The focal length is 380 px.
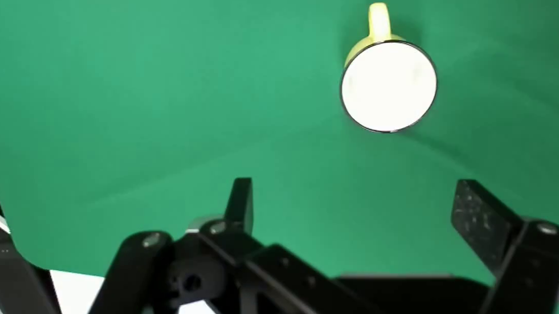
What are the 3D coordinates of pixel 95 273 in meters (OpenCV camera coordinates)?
(-0.330, 0.210, 0.686)

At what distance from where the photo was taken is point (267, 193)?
0.56 m

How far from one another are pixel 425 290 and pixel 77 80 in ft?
1.77

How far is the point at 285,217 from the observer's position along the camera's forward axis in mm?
569

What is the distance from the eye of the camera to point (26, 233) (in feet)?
2.18

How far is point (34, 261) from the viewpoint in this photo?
69.4 centimetres

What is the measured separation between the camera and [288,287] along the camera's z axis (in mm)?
83

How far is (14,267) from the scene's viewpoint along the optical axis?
2.544 feet

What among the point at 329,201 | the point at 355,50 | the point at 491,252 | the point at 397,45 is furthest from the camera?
the point at 329,201

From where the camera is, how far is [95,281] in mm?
700

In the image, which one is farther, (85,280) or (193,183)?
(85,280)

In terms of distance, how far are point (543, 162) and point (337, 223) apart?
0.919ft

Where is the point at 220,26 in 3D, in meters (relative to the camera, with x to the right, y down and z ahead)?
(-0.071, -0.158, 0.452)

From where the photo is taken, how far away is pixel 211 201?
577mm

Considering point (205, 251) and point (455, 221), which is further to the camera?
point (455, 221)

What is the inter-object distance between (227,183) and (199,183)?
0.147ft

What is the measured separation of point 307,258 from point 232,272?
520 millimetres

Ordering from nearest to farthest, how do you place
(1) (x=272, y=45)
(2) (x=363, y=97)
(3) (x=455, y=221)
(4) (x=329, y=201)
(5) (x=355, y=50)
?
(3) (x=455, y=221), (2) (x=363, y=97), (5) (x=355, y=50), (1) (x=272, y=45), (4) (x=329, y=201)

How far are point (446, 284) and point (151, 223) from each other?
22.91 inches

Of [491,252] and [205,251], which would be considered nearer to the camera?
[205,251]

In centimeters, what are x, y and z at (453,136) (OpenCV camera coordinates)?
(22.2, -2.6, 47.5)

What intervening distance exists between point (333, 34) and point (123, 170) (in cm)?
36.9

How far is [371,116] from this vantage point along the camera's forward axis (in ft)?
1.29
